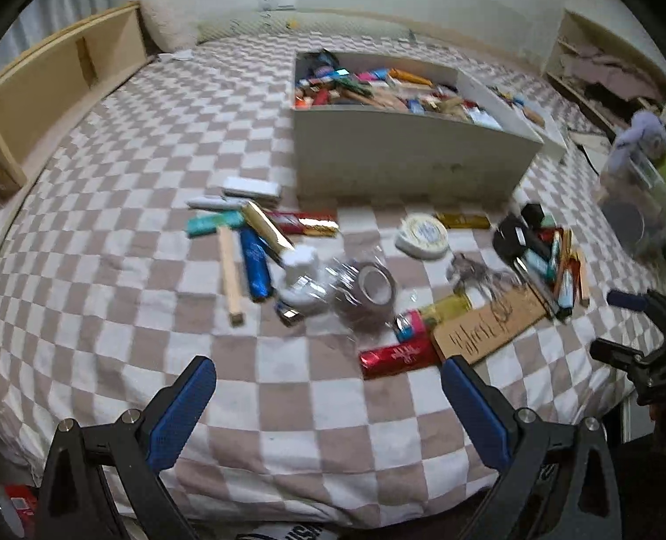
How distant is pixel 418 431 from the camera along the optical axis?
174 millimetres

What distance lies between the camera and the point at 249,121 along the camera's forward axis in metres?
0.395

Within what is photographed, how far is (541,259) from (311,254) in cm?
29.0

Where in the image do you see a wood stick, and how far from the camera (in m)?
(231, 274), 0.218 m

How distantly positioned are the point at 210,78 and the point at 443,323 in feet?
2.332

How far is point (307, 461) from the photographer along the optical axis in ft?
0.511

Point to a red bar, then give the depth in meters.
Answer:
[399, 356], 0.200 meters

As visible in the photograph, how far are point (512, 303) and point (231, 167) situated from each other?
1.228ft

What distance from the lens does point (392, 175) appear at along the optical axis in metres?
0.287

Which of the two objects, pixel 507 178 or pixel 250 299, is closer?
pixel 250 299

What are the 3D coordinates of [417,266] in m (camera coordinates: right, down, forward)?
(0.084, -0.004, 0.260)

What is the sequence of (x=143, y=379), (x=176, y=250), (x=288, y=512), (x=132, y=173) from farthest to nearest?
(x=132, y=173) → (x=176, y=250) → (x=143, y=379) → (x=288, y=512)

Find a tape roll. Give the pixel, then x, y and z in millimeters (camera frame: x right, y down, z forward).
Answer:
(369, 292), at (27, 17, 202)

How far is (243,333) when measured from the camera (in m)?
0.206

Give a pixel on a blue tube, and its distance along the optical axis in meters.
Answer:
(255, 266), 0.236 meters

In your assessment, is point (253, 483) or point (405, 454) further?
point (405, 454)

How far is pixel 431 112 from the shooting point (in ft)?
0.926

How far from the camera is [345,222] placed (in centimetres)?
28.6

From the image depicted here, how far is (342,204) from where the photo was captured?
0.301 meters

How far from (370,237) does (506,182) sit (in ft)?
0.712

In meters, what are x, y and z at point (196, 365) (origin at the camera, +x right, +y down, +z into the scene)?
(-0.054, 0.038, 0.093)
